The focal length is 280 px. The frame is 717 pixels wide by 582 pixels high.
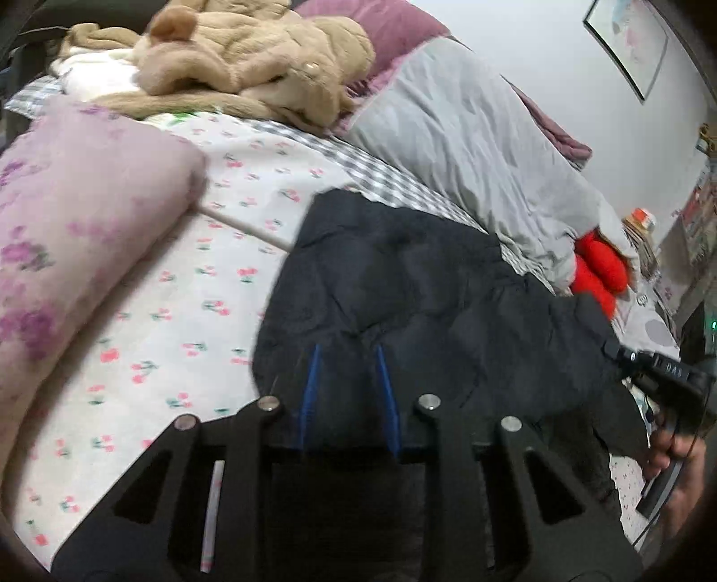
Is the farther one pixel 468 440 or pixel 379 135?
pixel 379 135

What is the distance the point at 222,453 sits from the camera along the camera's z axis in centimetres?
6.5

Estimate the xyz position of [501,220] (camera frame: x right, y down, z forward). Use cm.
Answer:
(34.5, -16.5, 55.0)

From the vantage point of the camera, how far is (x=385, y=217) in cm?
25.2

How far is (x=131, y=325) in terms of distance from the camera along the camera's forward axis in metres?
0.141

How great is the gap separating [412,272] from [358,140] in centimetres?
37.7

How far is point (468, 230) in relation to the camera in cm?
32.6

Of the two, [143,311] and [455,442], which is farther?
[143,311]

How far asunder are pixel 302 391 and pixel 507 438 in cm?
6.7

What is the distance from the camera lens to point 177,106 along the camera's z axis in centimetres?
27.5

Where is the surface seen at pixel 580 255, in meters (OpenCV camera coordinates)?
(0.830, -0.133, 0.735)

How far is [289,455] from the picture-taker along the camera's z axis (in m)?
0.067

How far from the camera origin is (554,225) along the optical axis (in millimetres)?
642

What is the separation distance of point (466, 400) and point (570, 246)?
2.613ft

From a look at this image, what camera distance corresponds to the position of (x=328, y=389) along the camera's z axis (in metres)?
0.151

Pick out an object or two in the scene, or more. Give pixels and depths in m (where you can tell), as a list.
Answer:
- dark navy quilted jacket [402, 285]: 0.220 m
- pink floral pillow [67, 224]
- floral sheet [179, 314]: 0.166 m
- grey duvet [470, 134]: 0.530 m
- beige plush garment [250, 63]

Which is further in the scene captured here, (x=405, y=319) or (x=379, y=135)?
(x=379, y=135)

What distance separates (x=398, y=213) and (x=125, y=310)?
0.841 feet
